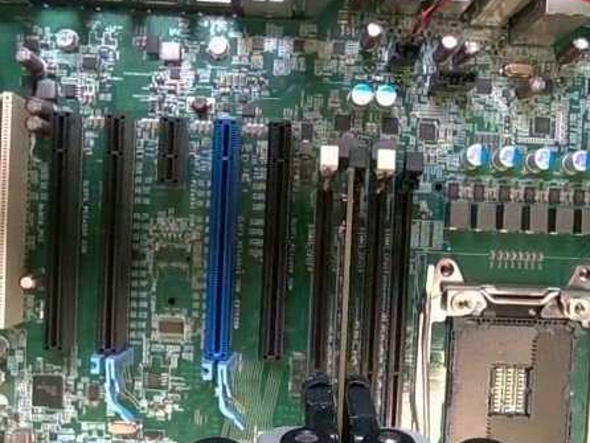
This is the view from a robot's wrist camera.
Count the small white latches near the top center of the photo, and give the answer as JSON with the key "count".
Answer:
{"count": 2}
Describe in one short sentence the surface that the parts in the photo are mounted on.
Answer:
The parts are mounted on a green circuit board.
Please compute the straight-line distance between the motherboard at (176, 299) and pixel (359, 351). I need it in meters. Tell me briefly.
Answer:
Around 0.075 m, point to point.
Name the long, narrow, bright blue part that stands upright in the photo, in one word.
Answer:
Slot
